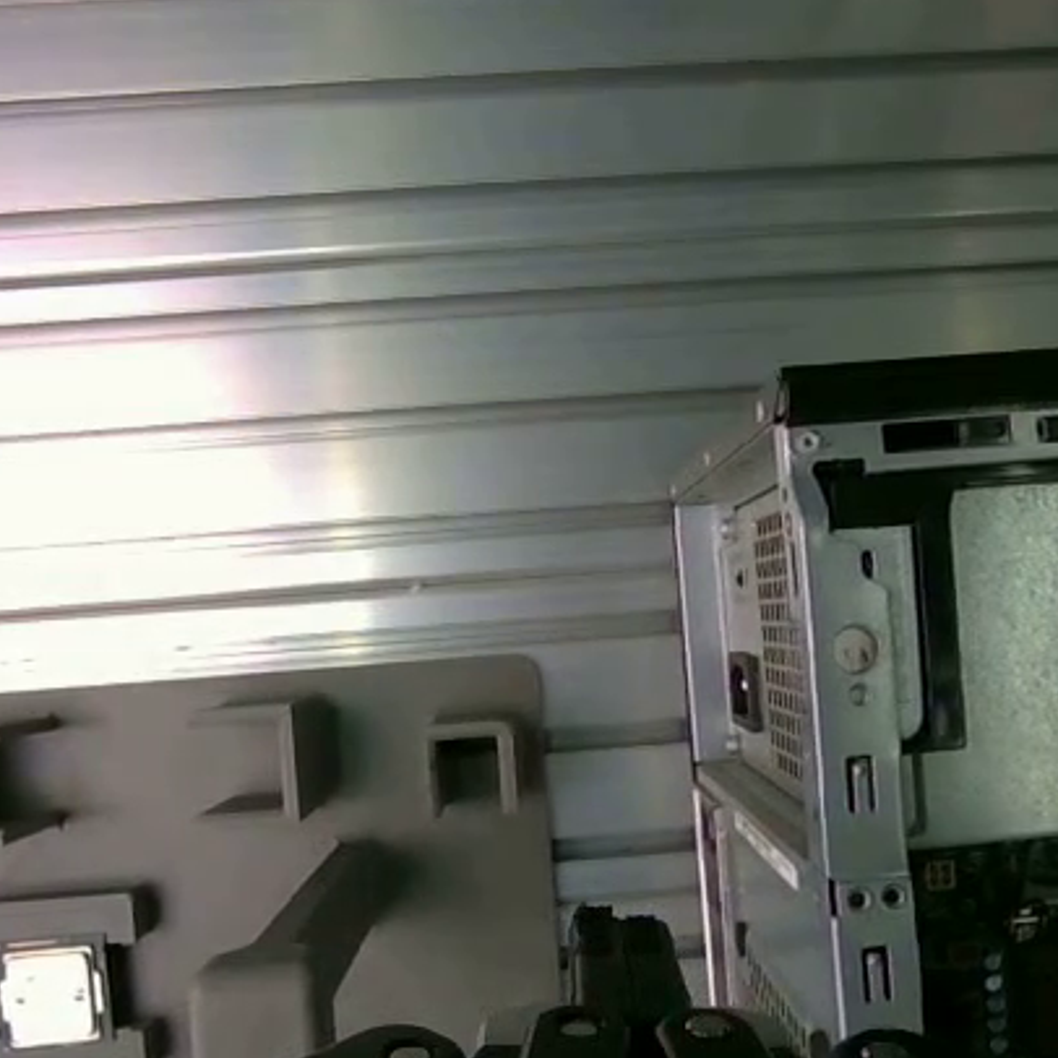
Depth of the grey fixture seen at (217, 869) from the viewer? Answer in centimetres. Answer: approximately 36.3 cm
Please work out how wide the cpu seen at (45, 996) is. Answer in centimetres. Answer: approximately 3.4 cm
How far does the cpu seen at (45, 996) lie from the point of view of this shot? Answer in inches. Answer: approximately 13.7 in
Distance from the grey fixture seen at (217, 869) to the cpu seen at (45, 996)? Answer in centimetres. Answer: approximately 6.9 cm
